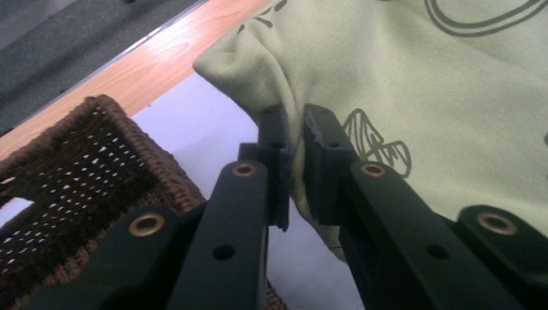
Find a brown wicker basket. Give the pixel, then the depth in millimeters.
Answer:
(83, 168), 221 millimeters

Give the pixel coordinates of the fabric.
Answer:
[414,97]

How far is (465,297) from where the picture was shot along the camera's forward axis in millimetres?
45

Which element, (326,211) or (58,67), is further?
(58,67)

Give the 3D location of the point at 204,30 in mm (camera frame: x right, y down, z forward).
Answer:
(-92, -167, 373)

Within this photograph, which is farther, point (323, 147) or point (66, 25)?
point (66, 25)

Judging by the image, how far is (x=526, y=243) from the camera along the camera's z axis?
0.189ft

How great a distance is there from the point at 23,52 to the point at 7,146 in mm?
1176

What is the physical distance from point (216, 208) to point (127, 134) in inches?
5.71

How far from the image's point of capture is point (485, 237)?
0.059 meters

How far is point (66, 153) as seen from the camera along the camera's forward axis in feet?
0.646

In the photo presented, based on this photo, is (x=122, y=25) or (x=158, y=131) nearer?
(x=158, y=131)

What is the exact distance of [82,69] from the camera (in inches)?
44.36

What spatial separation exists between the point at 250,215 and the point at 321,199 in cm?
3.3

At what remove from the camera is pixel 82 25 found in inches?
47.34

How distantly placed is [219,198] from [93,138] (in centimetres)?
18.4

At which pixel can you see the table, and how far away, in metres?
(207, 129), 0.306 metres

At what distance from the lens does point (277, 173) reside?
8.7 cm

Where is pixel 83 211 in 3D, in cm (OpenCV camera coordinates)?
(-18.1, 5.3, 26.4)

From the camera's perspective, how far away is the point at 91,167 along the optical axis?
22.6cm
